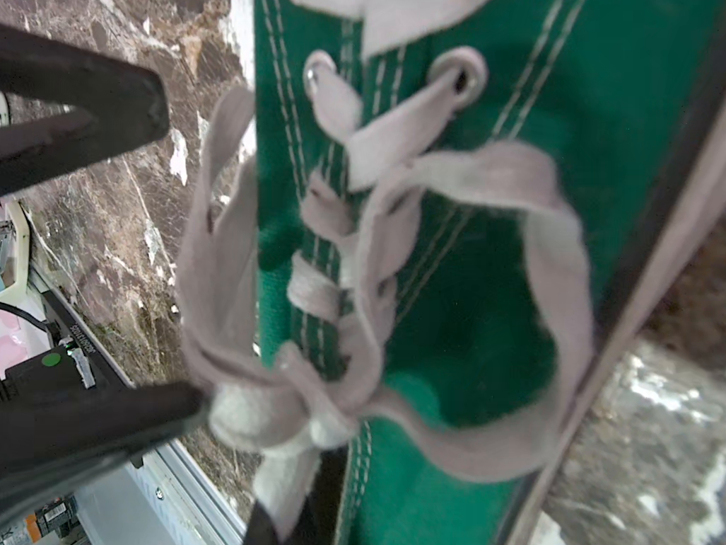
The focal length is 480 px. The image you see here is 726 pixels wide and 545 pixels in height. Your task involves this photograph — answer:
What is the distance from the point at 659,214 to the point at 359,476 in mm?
92

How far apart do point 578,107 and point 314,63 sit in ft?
0.147

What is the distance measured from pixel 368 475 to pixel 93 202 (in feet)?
0.858

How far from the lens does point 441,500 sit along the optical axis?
0.383 feet

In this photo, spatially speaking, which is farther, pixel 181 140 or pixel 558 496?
pixel 181 140

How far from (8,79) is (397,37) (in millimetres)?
66

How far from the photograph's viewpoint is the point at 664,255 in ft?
0.268

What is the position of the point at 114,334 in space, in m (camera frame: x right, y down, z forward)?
(-0.199, 0.046, 0.352)

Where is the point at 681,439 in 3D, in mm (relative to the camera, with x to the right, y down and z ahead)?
(63, 31, 112)

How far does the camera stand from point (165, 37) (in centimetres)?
18.1

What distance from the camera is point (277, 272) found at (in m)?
0.110

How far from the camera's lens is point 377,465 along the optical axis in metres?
0.127

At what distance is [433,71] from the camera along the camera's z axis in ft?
0.258

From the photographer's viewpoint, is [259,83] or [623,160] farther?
[259,83]

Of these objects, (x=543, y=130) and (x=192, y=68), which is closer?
(x=543, y=130)

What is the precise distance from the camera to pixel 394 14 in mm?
70

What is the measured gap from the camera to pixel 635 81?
0.231 feet
